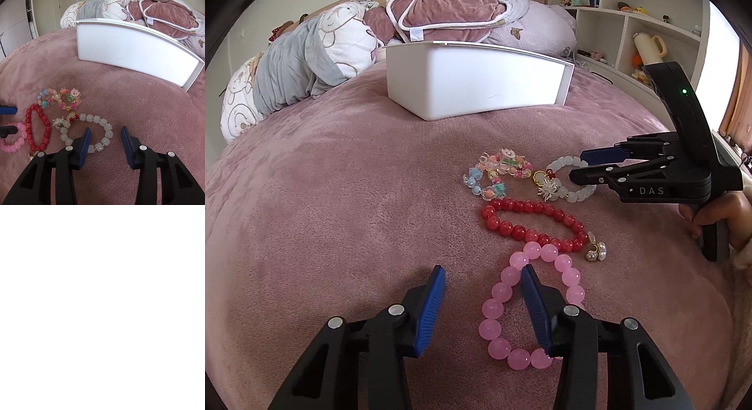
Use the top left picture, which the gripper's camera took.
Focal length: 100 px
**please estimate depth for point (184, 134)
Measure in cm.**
The depth of point (184, 134) is 10.1 centimetres.

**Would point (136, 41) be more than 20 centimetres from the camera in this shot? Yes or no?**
No

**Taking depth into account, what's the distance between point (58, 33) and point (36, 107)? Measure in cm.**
The Euclidean distance from point (58, 33) to point (36, 107) measures 94.6 centimetres.

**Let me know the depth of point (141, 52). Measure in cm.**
Point (141, 52) is at a depth of 16.2 centimetres.

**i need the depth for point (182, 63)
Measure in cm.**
In camera coordinates, point (182, 63) has a depth of 14.2 centimetres.

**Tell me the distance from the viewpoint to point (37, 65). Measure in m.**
The distance from the camera to point (37, 65) is 0.192 metres.

